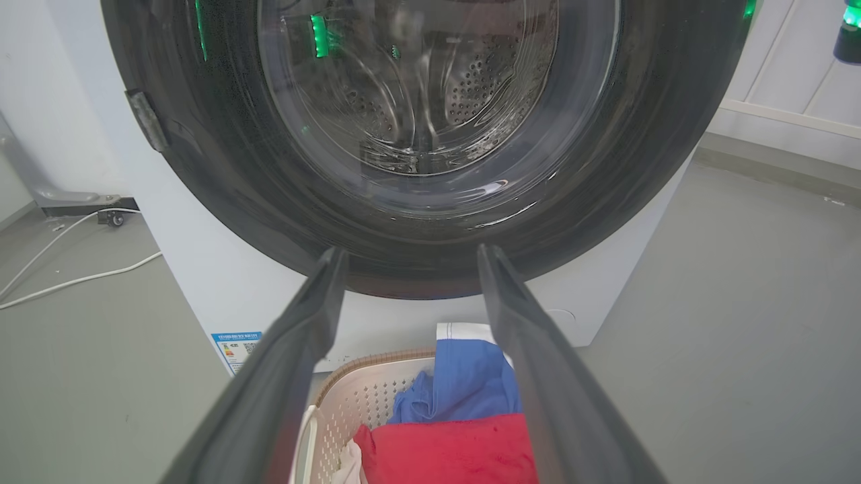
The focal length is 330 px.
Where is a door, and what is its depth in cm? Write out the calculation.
Location: (639, 169)
Endpoints: (155, 149), (692, 149)
Size in the image = 692 − 155 = 537 px
Physical size ≈ 47.3 cm
Depth = focal length × physical size ÷ size in the image = 330 × 47.3 ÷ 537 = 29.1 cm
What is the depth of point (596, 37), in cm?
29.9
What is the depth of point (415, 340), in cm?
49.9
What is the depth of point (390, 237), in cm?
35.5
